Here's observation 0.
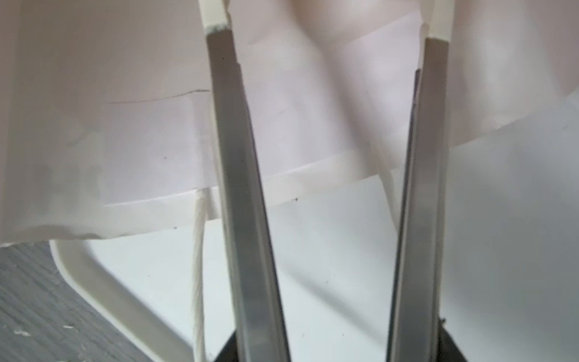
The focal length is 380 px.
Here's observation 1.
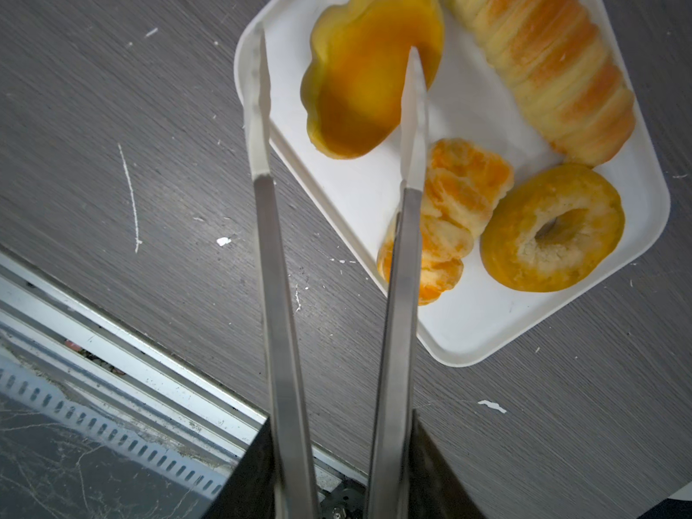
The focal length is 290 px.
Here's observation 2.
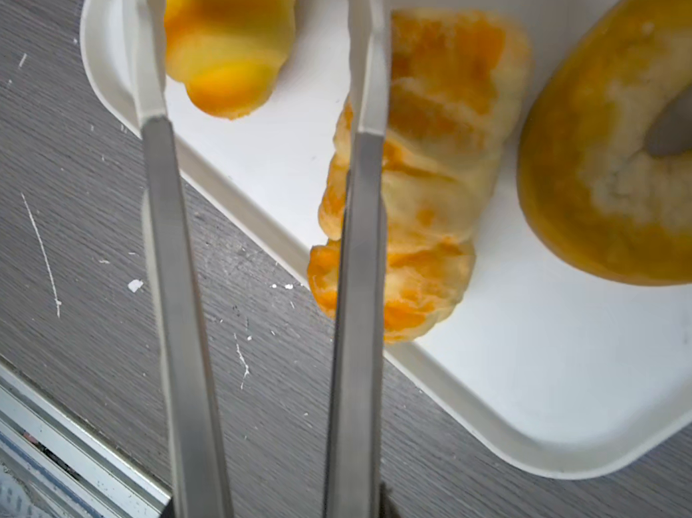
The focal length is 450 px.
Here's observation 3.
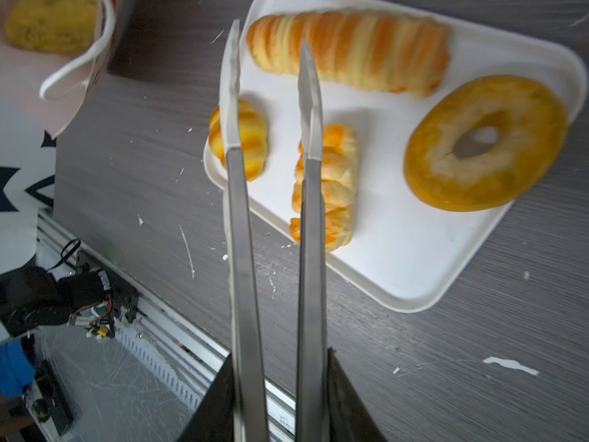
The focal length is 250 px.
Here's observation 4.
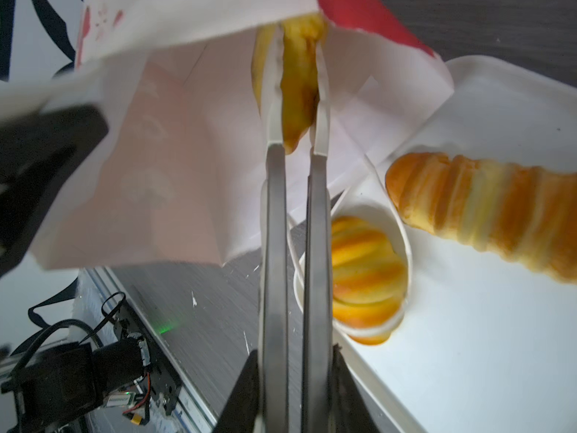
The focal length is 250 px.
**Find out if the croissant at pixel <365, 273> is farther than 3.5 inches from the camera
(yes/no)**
yes

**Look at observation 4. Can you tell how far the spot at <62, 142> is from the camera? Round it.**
about 4 inches

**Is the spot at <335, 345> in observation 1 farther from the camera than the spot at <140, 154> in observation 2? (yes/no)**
yes

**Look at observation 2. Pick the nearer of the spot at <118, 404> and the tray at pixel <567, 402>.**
the tray at pixel <567, 402>

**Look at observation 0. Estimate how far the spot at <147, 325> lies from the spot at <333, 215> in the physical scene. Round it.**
about 4 inches

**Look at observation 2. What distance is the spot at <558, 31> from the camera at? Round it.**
about 7 inches

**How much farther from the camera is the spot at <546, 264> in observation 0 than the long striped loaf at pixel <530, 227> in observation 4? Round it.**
2 inches

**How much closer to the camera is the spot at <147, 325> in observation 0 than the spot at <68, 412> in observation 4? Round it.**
4 inches

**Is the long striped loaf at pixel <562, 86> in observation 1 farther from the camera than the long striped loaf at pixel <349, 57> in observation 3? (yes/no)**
no

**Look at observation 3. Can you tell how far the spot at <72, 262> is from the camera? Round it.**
about 20 inches

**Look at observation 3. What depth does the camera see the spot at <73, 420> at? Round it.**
about 22 inches

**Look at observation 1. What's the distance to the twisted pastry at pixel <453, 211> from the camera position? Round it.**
about 8 inches

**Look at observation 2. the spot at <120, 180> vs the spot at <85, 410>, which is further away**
the spot at <85, 410>

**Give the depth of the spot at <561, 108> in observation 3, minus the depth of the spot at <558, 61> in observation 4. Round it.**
1 inch

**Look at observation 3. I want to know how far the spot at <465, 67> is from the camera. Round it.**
about 8 inches

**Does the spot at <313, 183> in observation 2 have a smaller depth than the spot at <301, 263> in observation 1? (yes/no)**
yes

